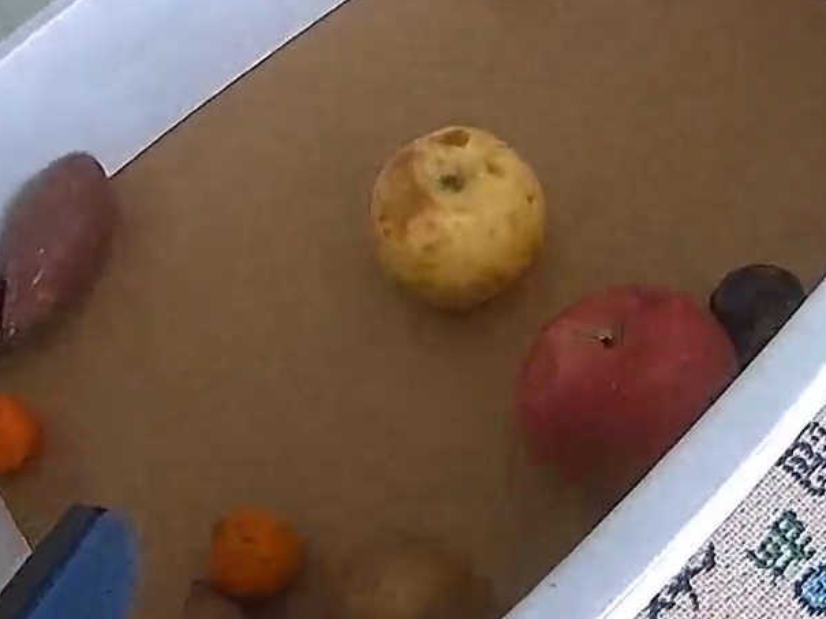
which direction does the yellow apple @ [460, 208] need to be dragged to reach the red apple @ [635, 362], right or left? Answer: right
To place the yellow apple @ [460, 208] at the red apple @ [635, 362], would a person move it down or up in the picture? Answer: down
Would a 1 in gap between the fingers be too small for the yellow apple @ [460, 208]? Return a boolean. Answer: true
